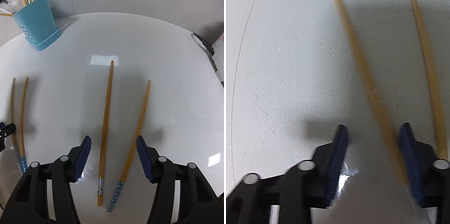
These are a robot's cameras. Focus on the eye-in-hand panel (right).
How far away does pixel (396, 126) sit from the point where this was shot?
124 mm
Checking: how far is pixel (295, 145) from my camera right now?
138 mm
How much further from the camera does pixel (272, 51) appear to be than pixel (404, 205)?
24 mm
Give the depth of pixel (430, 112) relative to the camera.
119 mm
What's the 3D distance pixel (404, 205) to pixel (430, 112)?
71 mm
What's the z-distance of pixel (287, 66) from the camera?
141 mm
